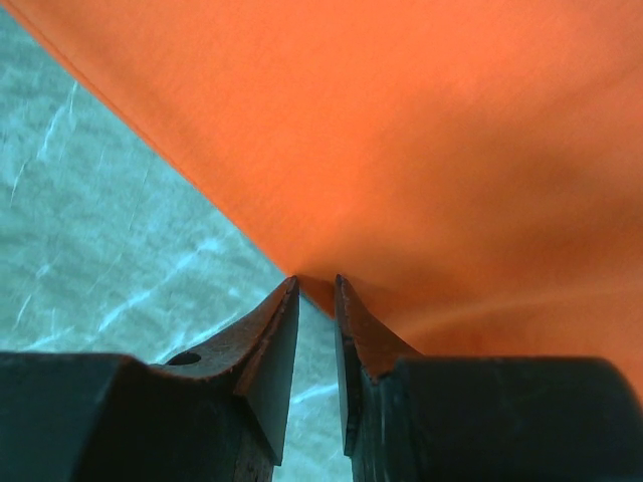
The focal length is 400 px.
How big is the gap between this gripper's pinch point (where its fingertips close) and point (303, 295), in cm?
0.9

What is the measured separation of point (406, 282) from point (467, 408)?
0.12 meters

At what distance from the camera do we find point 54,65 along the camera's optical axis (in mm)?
140

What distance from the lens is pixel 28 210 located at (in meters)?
0.17

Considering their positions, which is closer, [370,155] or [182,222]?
[370,155]

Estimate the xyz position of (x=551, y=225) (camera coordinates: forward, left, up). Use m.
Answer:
(0.130, -0.074, 0.005)

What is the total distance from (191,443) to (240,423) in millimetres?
19

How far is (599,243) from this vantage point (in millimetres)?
128

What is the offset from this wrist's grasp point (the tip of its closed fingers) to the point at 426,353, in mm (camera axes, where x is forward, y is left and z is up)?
(5, -43, -26)

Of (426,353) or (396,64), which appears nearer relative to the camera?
(396,64)

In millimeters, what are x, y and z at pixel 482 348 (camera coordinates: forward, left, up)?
(150, -59, -42)

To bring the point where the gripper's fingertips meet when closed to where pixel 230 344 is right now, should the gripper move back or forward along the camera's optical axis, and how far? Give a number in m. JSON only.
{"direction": "back", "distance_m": 0.064}

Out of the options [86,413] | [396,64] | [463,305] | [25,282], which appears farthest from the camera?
[25,282]

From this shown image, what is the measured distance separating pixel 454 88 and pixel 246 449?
113 mm

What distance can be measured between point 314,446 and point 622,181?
166 millimetres

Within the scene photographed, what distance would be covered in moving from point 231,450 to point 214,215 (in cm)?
9.8

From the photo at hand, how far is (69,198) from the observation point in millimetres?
160

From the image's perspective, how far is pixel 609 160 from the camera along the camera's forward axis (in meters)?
0.12

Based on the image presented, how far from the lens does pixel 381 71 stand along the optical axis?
12.2cm

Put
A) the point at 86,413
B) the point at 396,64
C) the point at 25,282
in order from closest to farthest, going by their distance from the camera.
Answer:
1. the point at 86,413
2. the point at 396,64
3. the point at 25,282

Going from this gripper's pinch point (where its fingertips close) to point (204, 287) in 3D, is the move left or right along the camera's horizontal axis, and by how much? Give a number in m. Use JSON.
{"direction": "left", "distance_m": 0.047}

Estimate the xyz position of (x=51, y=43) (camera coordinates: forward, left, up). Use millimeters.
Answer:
(135, 96, 68)

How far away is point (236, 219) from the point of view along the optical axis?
0.15 m

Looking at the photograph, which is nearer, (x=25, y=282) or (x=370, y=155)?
(x=370, y=155)

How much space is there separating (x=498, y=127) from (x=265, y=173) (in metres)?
0.08

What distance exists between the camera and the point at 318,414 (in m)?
0.18

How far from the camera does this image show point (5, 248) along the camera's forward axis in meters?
0.18
